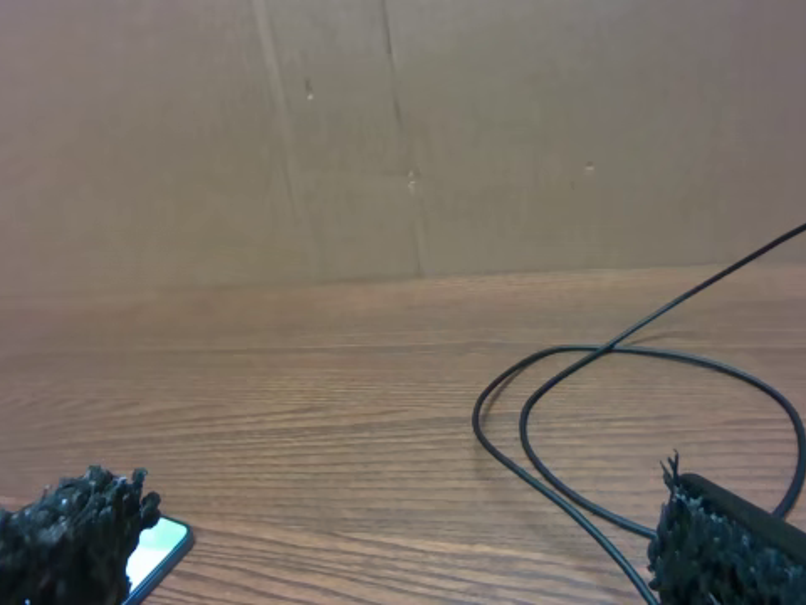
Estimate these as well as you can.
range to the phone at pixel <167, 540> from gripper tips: 0.301 m.
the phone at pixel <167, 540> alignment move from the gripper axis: 0.147 m left, then 0.201 m down.
